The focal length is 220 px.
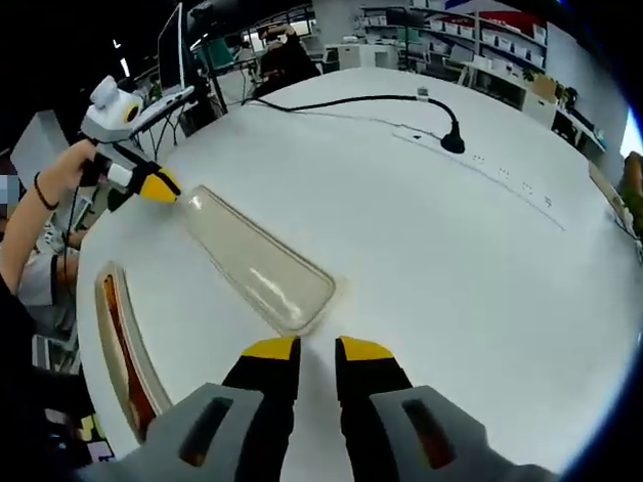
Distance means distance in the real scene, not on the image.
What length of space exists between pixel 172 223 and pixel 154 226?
0.044 metres

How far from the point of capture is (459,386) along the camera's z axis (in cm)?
9.9

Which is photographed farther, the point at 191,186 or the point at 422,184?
the point at 191,186

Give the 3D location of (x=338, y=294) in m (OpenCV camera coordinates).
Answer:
(0.013, 0.039, 0.156)

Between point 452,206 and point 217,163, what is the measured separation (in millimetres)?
337

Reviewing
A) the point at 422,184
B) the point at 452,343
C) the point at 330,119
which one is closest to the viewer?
the point at 452,343

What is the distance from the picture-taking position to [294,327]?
0.475 feet

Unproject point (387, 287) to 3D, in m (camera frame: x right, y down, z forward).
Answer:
(0.049, 0.034, 0.153)

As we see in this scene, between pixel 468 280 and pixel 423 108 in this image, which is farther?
pixel 423 108

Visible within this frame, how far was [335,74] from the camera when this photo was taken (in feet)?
2.048

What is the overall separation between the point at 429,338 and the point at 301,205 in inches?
6.58

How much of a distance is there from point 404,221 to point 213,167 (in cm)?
29.2

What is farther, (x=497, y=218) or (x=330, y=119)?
(x=330, y=119)

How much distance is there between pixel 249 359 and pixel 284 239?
0.126 metres

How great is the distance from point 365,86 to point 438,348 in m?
0.607

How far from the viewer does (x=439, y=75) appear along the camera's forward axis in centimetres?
247.3

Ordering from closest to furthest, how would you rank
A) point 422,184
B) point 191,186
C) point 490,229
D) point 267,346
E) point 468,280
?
point 267,346 → point 468,280 → point 490,229 → point 422,184 → point 191,186

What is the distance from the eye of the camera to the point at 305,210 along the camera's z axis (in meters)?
0.211

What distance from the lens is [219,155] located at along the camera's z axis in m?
0.325

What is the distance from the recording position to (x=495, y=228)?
165mm

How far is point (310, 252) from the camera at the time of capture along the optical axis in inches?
7.14

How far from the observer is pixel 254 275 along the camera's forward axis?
0.175 m

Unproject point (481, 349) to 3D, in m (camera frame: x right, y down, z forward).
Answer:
(0.117, 0.079, 0.110)
